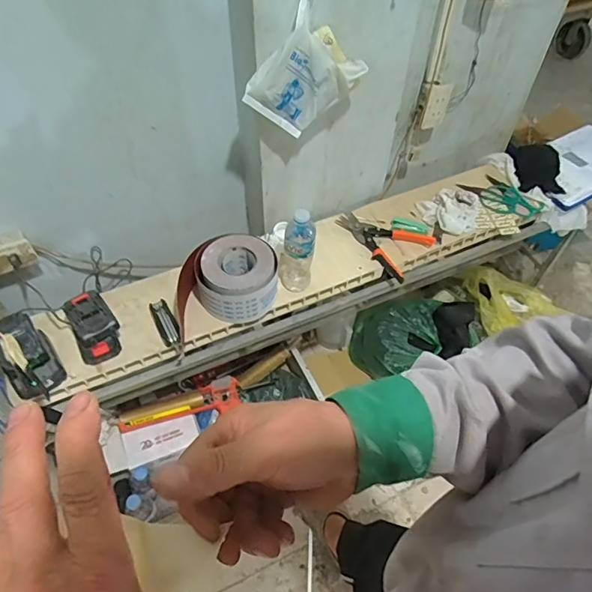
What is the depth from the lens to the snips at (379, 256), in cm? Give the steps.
Opposite edges: (336, 220), (404, 280)
True size parallel to the image plane ≈ 21.9 cm
Apparent size = √((404 - 336)² + (280 - 220)²) = 91 px
Focal length ≈ 480 px
Depth = focal length · true size / apparent size = 480 · 21.9 / 91 = 115.5 cm
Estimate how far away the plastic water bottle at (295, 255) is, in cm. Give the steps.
Opposite edges: (302, 209), (292, 292)
True size parallel to the image plane ≈ 17.8 cm
Apparent size = √((302 - 292)² + (292 - 209)²) = 84 px
Depth = focal length · true size / apparent size = 480 · 17.8 / 84 = 101.7 cm
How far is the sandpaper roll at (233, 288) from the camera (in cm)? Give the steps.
Opposite edges: (267, 243), (181, 341)
True size parallel to the image plane ≈ 28.1 cm
Apparent size = √((267 - 181)² + (341 - 243)²) = 130 px
Depth = focal length · true size / apparent size = 480 · 28.1 / 130 = 103.8 cm
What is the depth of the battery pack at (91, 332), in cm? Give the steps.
Opposite edges: (81, 293), (108, 359)
True size parallel to the image plane ≈ 14.3 cm
Apparent size = √((108 - 81)² + (359 - 293)²) = 71 px
Depth = focal length · true size / apparent size = 480 · 14.3 / 71 = 96.7 cm
